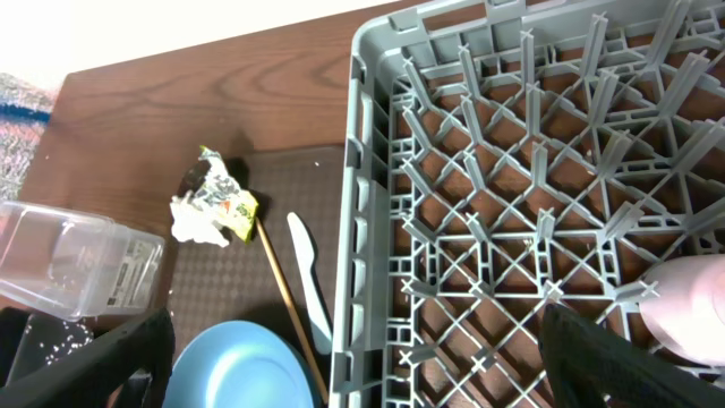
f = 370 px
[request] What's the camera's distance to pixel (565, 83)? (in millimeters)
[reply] about 368 mm
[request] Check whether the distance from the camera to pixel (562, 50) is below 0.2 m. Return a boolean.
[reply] false
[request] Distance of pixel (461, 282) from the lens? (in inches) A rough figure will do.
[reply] about 14 in
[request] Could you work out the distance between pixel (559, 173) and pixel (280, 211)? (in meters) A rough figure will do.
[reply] about 0.32 m
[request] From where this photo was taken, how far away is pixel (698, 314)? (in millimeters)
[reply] about 205 mm
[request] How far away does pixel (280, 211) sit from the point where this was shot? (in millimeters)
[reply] about 474 mm
